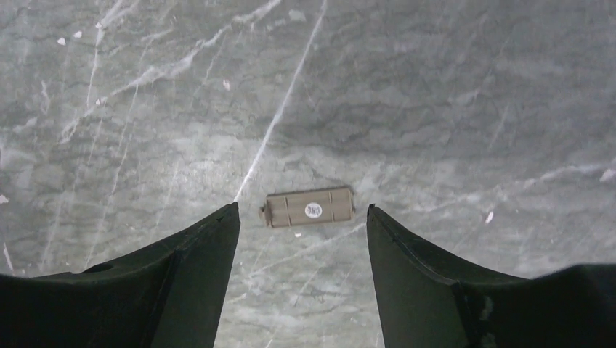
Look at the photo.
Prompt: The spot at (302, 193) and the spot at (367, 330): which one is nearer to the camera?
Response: The spot at (302, 193) is in front.

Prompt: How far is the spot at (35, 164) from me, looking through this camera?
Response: Somewhere near 20.2 centimeters.

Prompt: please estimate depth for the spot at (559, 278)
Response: Somewhere near 3.7 centimeters.

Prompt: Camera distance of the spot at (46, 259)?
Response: Close to 23.0 centimeters.

